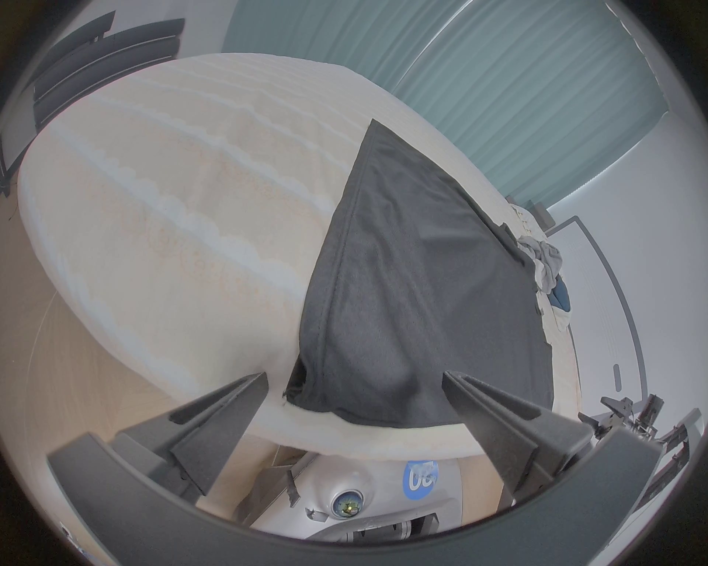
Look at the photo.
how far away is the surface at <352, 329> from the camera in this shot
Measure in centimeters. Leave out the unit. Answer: 10.9
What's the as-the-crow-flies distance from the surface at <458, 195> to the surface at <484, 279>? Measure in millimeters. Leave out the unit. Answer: 213
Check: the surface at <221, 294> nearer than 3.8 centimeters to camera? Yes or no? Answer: no
